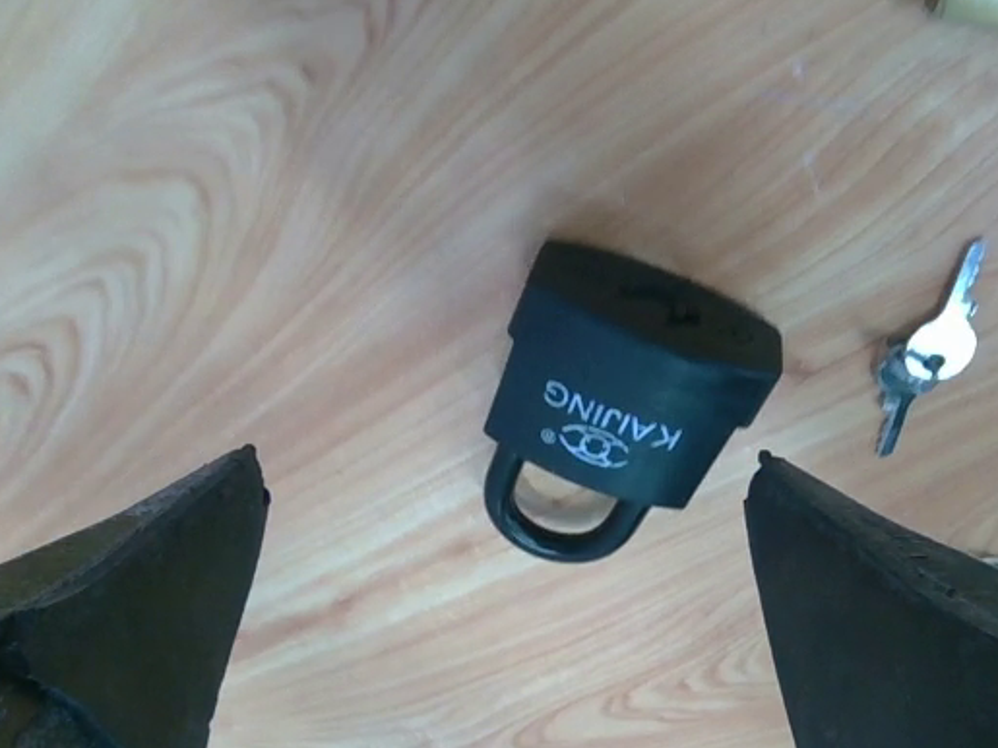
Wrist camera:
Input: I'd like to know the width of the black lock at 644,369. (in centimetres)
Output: 5.0 cm
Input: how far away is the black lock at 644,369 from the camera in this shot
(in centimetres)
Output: 17.4 cm
